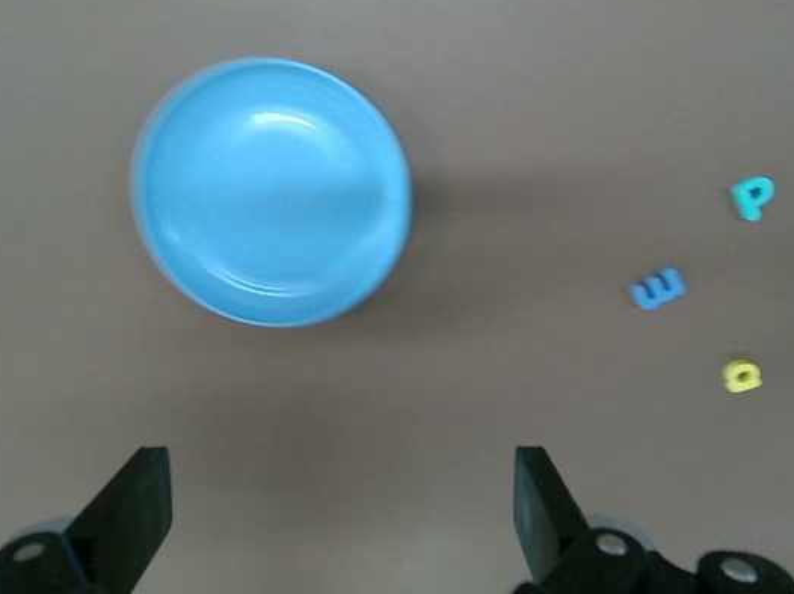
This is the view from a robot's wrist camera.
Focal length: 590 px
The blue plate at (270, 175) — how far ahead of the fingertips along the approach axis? For the fingertips to be even with the blue plate at (270, 175), the arm must advance 28.3 cm.
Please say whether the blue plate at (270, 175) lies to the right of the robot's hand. No.
